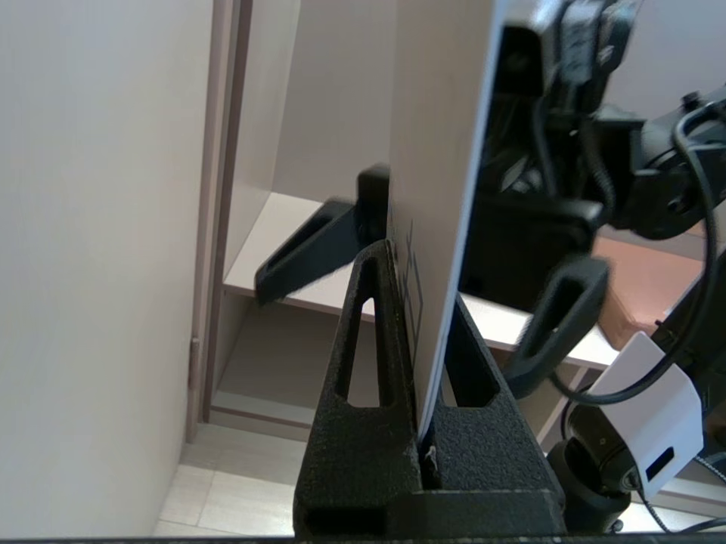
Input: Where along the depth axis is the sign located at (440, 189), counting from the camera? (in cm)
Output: 8.0
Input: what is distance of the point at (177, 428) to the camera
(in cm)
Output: 92.2
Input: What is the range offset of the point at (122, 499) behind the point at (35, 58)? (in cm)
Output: 34.6
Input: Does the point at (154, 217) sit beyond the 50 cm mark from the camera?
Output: yes
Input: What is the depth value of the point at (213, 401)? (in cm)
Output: 109.4
